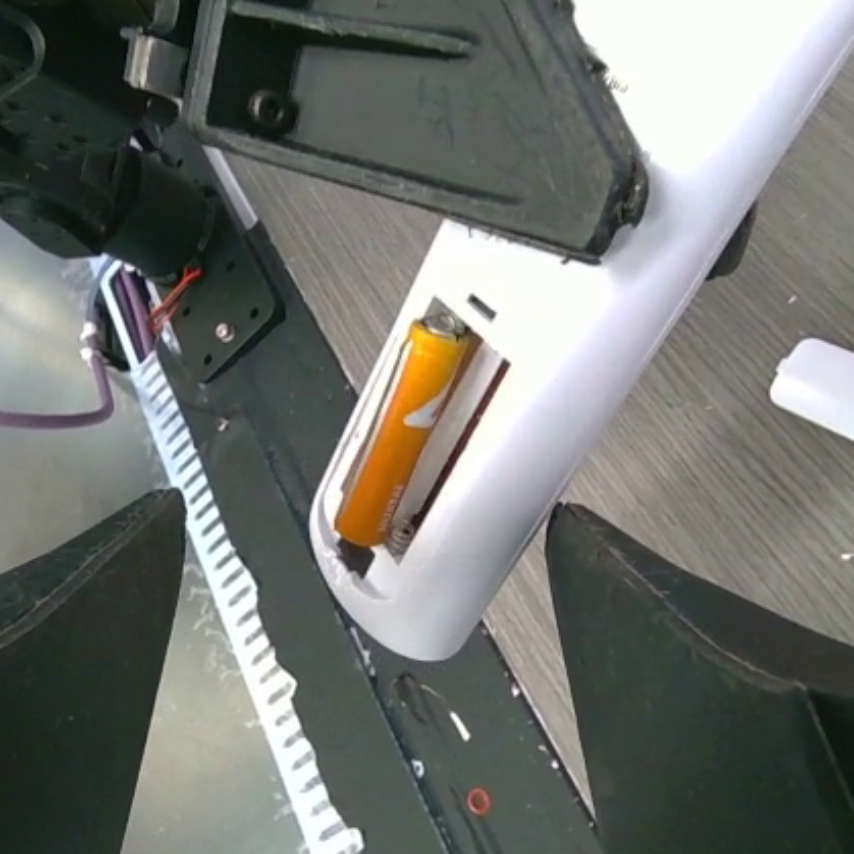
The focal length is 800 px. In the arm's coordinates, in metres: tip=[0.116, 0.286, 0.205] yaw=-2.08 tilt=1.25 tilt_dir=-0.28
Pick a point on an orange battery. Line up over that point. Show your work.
Orange battery: pixel (437, 345)
Going straight down, the gripper lands at: (363, 511)
Error right in the picture ≈ 0.025 m
Error up in the picture ≈ 0.023 m
Picture right, in the arm's axes = (cos(yaw), sin(yaw)) = (cos(-2.08), sin(-2.08)) = (-0.487, -0.873)
Picture up, in the arm's axes = (-sin(yaw), cos(yaw)) = (0.873, -0.487)
Move = error right × picture right + error up × picture up = 0.025 × (-0.487, -0.873) + 0.023 × (0.873, -0.487) = (0.008, -0.033) m
Goal = tip + move = (0.116, 0.286) + (0.008, -0.033) = (0.124, 0.253) m
Distance to move = √(0.008² + (-0.033)²) = 0.034 m
Lined up to begin with (within 0.02 m)? 0.034 ≥ 0.02, so no
